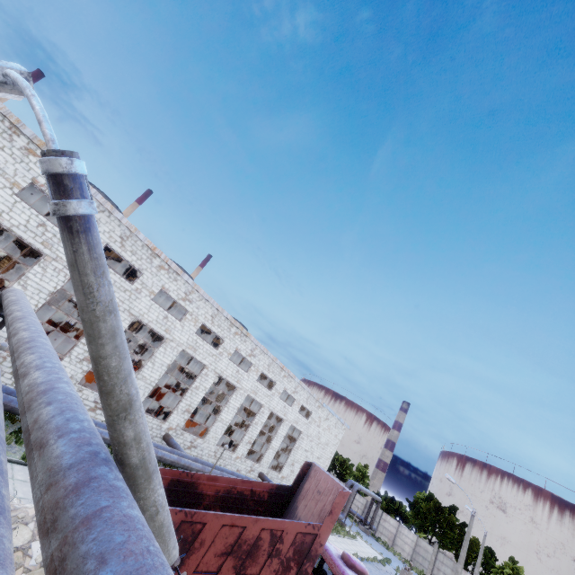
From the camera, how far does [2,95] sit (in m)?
3.21

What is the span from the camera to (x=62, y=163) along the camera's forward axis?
1981 millimetres

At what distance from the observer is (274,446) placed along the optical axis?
32000mm

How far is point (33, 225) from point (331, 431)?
39.6 meters

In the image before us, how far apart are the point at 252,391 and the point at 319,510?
19369 millimetres

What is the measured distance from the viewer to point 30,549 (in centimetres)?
714

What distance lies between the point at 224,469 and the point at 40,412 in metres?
23.9

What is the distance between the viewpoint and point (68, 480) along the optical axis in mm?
2238

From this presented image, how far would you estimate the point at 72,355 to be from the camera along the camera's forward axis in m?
17.4

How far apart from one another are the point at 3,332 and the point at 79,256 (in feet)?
61.5

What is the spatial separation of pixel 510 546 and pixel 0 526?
4821 inches

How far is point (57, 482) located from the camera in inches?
88.7

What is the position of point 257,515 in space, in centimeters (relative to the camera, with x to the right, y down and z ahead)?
(-115, 871, 1099)

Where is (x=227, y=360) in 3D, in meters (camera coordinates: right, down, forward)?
(-5.35, 6.55, 25.73)

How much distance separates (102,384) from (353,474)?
66.3 metres

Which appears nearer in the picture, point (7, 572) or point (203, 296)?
point (7, 572)

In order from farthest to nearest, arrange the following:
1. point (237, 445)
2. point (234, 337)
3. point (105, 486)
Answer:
point (237, 445) > point (234, 337) > point (105, 486)

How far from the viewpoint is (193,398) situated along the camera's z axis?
23781 mm

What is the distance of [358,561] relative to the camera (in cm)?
1023

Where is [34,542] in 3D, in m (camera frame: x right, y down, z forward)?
(-6.41, 6.45, 7.29)

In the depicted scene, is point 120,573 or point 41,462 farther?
point 41,462

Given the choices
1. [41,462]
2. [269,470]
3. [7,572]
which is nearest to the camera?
[7,572]

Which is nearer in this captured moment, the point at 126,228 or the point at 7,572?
the point at 7,572
